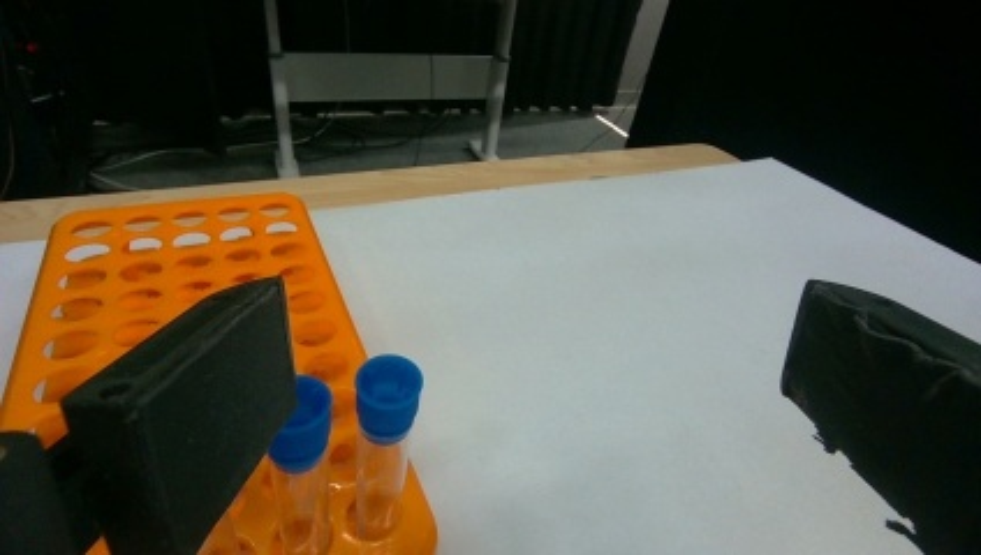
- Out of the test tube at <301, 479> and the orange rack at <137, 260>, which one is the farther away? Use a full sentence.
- Of the pair the test tube at <301, 479> and the orange rack at <137, 260>, the one farther out is the orange rack.
